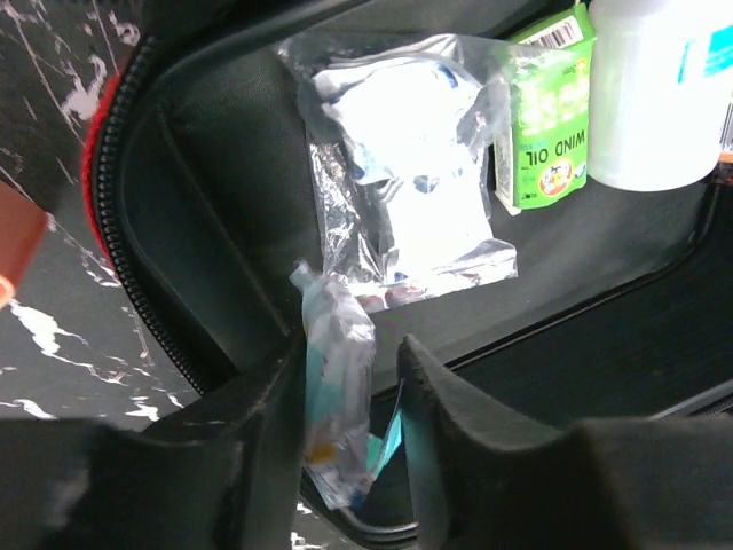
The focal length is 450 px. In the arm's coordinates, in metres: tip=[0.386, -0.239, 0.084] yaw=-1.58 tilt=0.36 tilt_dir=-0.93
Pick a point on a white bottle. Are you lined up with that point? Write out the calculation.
White bottle: at (662, 54)
Going straight down, the gripper lands at: (319, 250)
Error right in the picture ≈ 0.101 m
Error up in the picture ≈ 0.077 m
Picture right, in the arm's axes = (cos(yaw), sin(yaw)) = (cos(-1.58), sin(-1.58)) = (-0.009, -1.000)
Picture up, in the arm's axes = (-sin(yaw), cos(yaw)) = (1.000, -0.009)
Move = error right * picture right + error up * picture up = 0.101 * (-0.009, -1.000) + 0.077 * (1.000, -0.009) = (0.076, -0.102) m
Goal = tip + move = (0.386, -0.239) + (0.076, -0.102) = (0.462, -0.341) m
Distance to move = sqrt(0.076^2 + (-0.102)^2) = 0.127 m
Lined up (within 0.02 m)? 0.127 >= 0.02, so no
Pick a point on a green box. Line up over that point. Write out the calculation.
Green box: at (543, 154)
Going straight down, the gripper lands at: (319, 250)
Error right in the picture ≈ 0.079 m
Error up in the picture ≈ 0.043 m
Picture right, in the arm's axes = (cos(yaw), sin(yaw)) = (cos(-1.58), sin(-1.58)) = (-0.009, -1.000)
Picture up, in the arm's axes = (-sin(yaw), cos(yaw)) = (1.000, -0.009)
Move = error right * picture right + error up * picture up = 0.079 * (-0.009, -1.000) + 0.043 * (1.000, -0.009) = (0.042, -0.079) m
Goal = tip + move = (0.386, -0.239) + (0.042, -0.079) = (0.428, -0.318) m
Distance to move = sqrt(0.042^2 + (-0.079)^2) = 0.089 m
Lined up before moving (within 0.02 m)? 0.089 >= 0.02, so no
